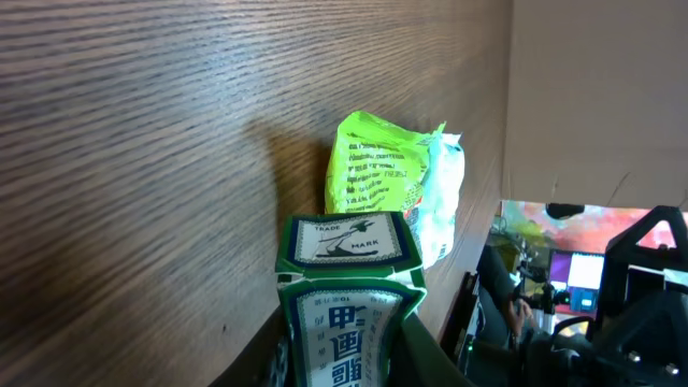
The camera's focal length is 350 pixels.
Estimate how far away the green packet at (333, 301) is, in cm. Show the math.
True span: about 3.0 cm
Endpoints: (280, 304), (424, 296)
Apparent span = sqrt((424 - 280)^2 + (304 - 296)^2) = 144 px
Distance = focal length * true span / apparent span = 350 * 3.0 / 144 = 7.3 cm
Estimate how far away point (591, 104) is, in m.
0.709
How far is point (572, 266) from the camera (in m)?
1.922
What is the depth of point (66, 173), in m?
0.085
